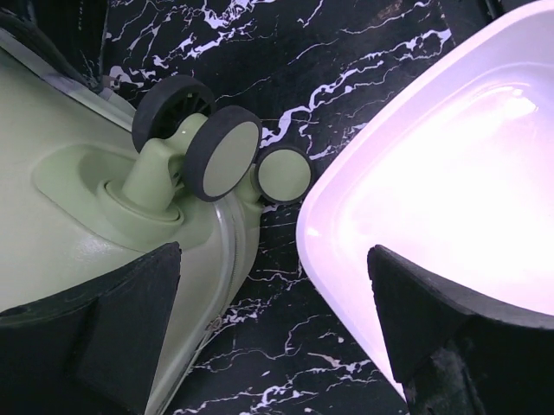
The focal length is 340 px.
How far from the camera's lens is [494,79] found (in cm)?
28.8

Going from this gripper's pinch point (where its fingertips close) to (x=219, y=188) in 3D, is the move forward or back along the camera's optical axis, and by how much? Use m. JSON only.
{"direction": "forward", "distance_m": 0.041}

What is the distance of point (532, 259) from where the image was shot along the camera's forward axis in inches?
11.68

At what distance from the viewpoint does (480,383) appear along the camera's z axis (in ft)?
0.226

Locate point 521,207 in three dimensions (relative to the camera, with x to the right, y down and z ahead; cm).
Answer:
(21.6, -0.2, 29.6)

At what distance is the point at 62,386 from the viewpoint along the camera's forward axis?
0.069 m

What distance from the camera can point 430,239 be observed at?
1.042ft

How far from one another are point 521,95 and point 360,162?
0.520 ft

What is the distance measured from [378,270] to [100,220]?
0.425 feet

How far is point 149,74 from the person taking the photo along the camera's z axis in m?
0.389

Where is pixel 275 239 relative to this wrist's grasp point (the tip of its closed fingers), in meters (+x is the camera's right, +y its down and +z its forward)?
(-0.001, 0.011, 0.214)

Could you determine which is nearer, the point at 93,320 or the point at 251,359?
the point at 93,320

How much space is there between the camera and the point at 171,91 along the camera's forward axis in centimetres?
17.0

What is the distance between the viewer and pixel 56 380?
2.65 inches

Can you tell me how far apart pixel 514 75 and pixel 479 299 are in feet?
0.919

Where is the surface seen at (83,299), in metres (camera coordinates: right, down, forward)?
(-0.049, 0.022, 0.084)

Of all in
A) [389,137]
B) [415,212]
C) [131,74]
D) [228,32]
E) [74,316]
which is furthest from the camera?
[131,74]

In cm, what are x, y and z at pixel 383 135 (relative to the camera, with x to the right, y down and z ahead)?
(8.1, -5.9, 26.2)

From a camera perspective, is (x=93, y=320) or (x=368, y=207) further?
(x=368, y=207)

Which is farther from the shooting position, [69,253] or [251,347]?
[251,347]

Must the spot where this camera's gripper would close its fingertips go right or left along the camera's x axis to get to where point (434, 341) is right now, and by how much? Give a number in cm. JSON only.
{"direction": "right", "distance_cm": 4.3}

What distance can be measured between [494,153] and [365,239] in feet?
0.451

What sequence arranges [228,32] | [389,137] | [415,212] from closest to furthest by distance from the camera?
[389,137] → [415,212] → [228,32]

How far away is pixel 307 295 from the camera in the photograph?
35.9cm

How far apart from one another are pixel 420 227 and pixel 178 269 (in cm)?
24.7

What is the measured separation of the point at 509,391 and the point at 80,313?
9.0 centimetres

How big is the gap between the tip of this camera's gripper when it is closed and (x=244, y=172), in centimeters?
7.5
